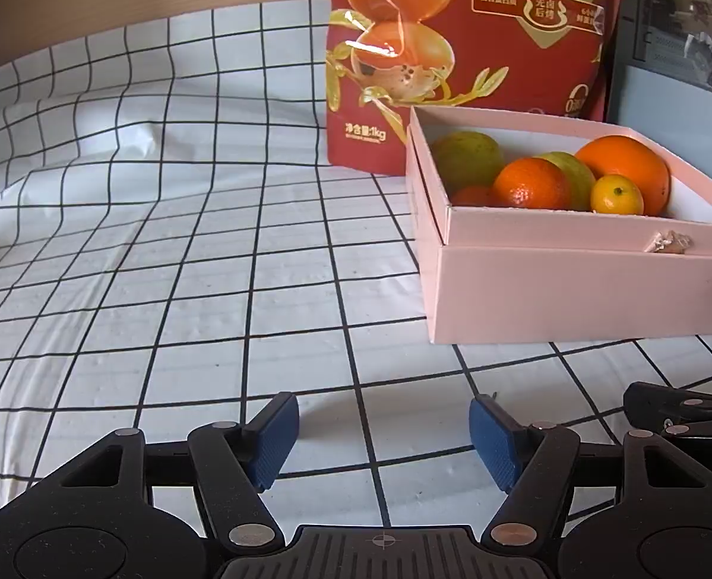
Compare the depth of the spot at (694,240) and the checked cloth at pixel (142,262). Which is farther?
checked cloth at pixel (142,262)
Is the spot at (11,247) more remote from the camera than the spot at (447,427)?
Yes.
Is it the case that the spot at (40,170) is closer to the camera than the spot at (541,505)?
No.
